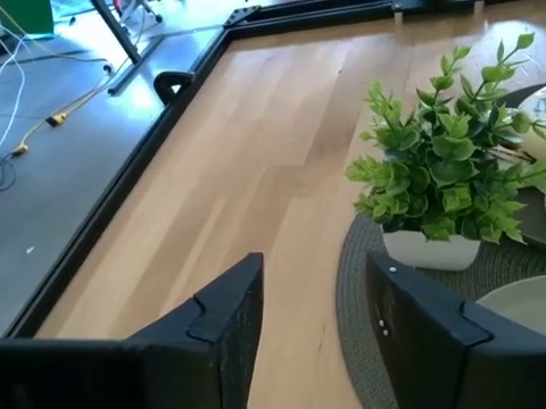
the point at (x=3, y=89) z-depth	3647mm
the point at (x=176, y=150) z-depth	536mm
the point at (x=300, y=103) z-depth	516mm
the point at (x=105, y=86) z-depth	3072mm
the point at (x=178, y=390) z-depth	41mm
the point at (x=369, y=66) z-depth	528mm
